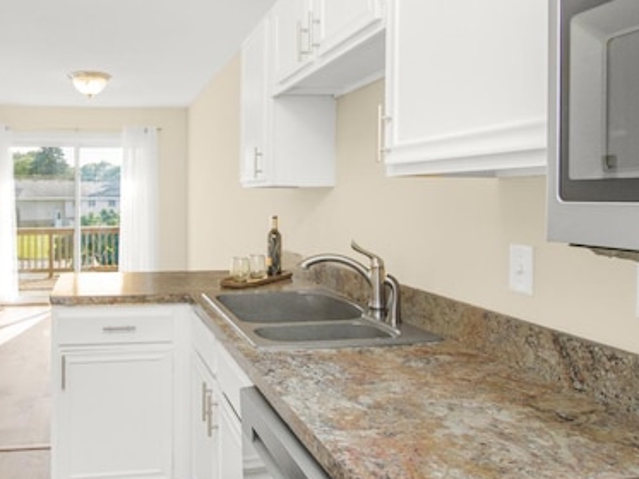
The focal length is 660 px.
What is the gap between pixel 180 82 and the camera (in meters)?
6.25

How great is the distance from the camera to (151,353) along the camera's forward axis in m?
2.67

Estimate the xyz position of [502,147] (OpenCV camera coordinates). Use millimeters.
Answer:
(305, -155, 1165)

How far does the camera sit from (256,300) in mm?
2690

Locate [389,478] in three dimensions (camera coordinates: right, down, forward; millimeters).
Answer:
(97, 339, 963)

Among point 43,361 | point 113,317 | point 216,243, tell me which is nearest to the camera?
point 113,317

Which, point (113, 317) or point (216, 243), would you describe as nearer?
point (113, 317)

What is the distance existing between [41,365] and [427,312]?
377 cm

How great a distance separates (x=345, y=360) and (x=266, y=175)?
133 cm

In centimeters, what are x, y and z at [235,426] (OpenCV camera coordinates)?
(-23, 51, 180)

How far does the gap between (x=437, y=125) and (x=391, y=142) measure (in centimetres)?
20

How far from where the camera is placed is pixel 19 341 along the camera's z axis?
5597 mm

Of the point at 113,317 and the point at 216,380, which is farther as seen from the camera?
the point at 113,317

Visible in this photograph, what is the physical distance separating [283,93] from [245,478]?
1562mm

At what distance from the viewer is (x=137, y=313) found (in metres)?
2.65

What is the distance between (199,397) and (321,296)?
626mm

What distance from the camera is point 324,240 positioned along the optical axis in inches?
123

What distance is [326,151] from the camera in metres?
2.87

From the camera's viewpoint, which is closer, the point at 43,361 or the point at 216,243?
the point at 43,361

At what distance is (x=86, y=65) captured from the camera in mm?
5376

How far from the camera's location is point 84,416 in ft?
8.56

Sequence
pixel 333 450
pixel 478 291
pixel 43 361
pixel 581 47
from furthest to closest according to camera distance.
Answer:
1. pixel 43 361
2. pixel 478 291
3. pixel 333 450
4. pixel 581 47

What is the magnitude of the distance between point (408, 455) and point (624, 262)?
0.63 m
